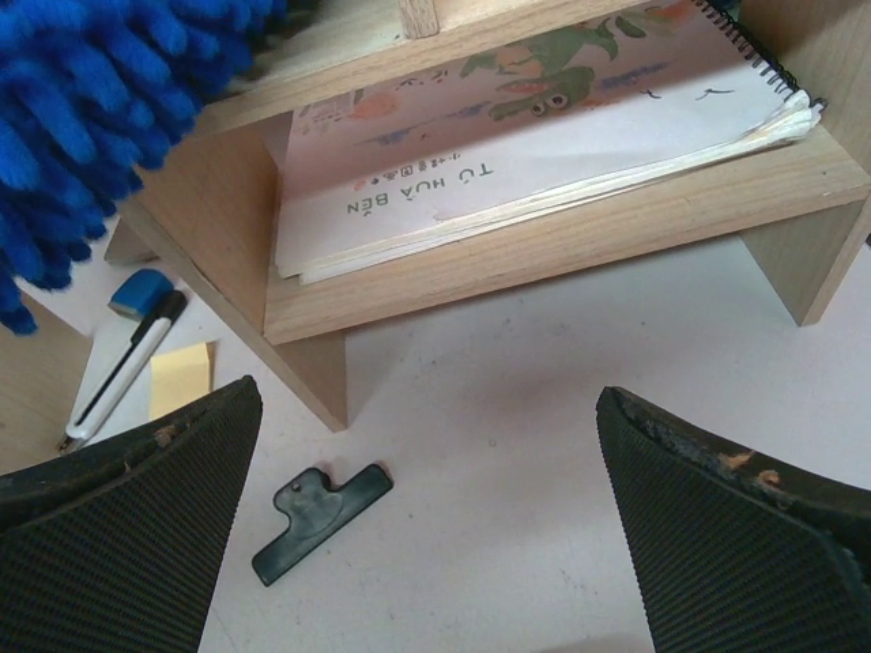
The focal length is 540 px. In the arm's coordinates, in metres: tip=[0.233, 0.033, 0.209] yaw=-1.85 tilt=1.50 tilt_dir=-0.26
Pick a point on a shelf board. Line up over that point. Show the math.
Shelf board: at (803, 177)
Going straight down, the gripper lands at: (519, 562)
Offset right in the picture ≈ 0.166 m
Offset up in the picture ≈ 0.140 m
Picture right, in the arm's axes = (cos(yaw), sin(yaw)) = (cos(-1.85), sin(-1.85)) = (-0.276, -0.961)
Picture up, in the arm's axes = (-sin(yaw), cos(yaw)) = (0.961, -0.276)
Move = offset right × picture right + offset up × picture up = 0.166 × (-0.276, -0.961) + 0.140 × (0.961, -0.276) = (0.089, -0.198) m
Goal = tip + move = (0.233, 0.033) + (0.089, -0.198) = (0.322, -0.165) m
Length of the move = √(0.089² + (-0.198)²) = 0.217 m
Lined up already (within 0.02 m)? 0.217 ≥ 0.02, so no
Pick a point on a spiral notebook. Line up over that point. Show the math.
Spiral notebook: at (576, 114)
Going straight down, the gripper lands at: (519, 562)
Offset right in the picture ≈ 0.067 m
Offset up in the picture ≈ 0.199 m
Picture right, in the arm's axes = (cos(yaw), sin(yaw)) = (cos(-1.85), sin(-1.85)) = (-0.276, -0.961)
Picture up, in the arm's axes = (-sin(yaw), cos(yaw)) = (0.961, -0.276)
Move = offset right × picture right + offset up × picture up = 0.067 × (-0.276, -0.961) + 0.199 × (0.961, -0.276) = (0.173, -0.119) m
Goal = tip + move = (0.233, 0.033) + (0.173, -0.119) = (0.406, -0.086) m
Length of the move = √(0.173² + (-0.119)²) = 0.210 m
Lined up already (within 0.02 m)? 0.210 ≥ 0.02, so no
